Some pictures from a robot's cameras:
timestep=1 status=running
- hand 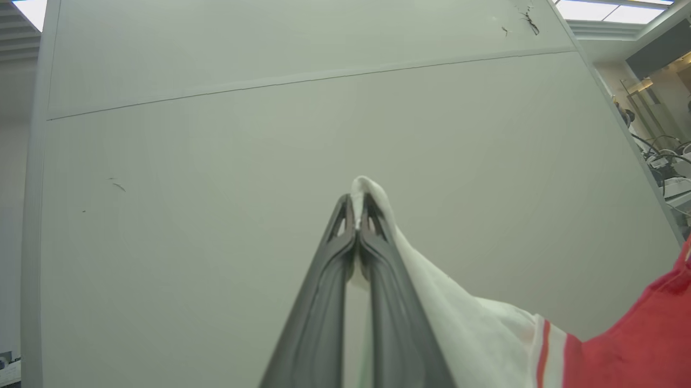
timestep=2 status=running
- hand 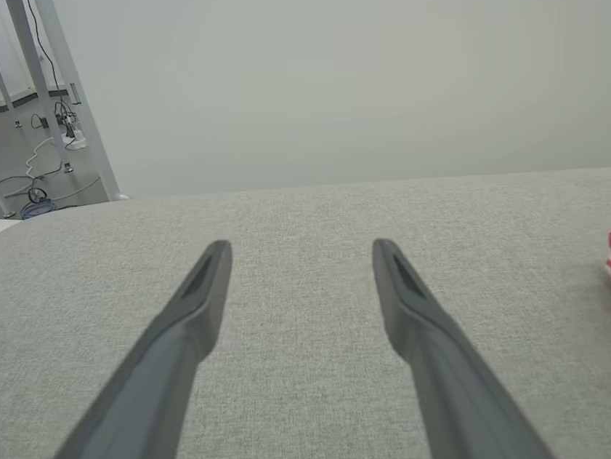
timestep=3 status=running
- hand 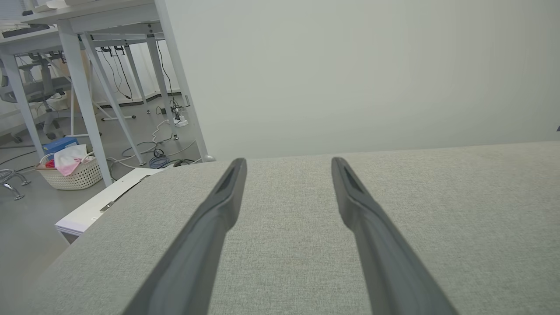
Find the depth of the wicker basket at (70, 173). 104.7 cm
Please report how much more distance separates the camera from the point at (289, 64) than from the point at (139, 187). 14.9 cm
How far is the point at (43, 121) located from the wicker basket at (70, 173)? 169.1 cm
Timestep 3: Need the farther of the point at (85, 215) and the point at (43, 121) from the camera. The point at (43, 121)
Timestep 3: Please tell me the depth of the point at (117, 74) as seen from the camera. 225.7 cm
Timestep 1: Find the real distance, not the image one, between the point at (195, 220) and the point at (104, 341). 18.6 cm
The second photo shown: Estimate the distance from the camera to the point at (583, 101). 61.9 cm
